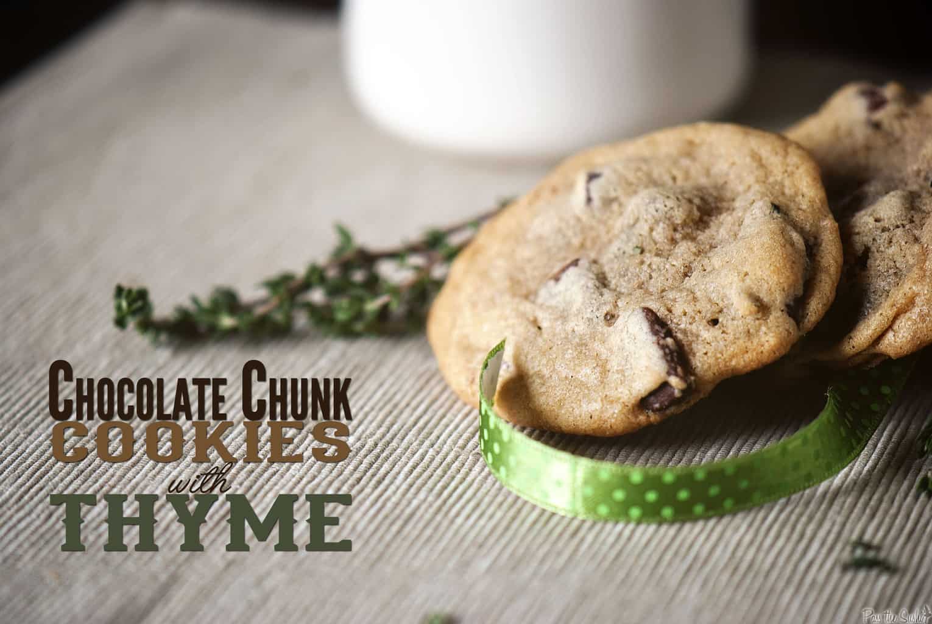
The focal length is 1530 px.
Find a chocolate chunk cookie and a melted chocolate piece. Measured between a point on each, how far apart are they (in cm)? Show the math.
Chocolate chunk cookie: at (642, 280), depth ≈ 28.1 cm
Melted chocolate piece: at (672, 365), depth ≈ 26.6 cm
Gap in the image plane ≈ 1.6 cm
Depth gap = 28.1 - 26.6 = 1.5 cm
Straight-line distance = sqrt(gap in the image plane^2 + depth gap^2) = sqrt(1.6^2 + 1.5^2) = 2.2 cm
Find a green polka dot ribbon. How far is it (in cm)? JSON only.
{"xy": [688, 482], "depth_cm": 26.6}
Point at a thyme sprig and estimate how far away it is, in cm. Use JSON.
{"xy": [315, 292], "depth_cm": 35.0}
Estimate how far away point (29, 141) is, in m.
0.429
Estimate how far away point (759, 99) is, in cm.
43.6
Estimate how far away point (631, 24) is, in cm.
36.5
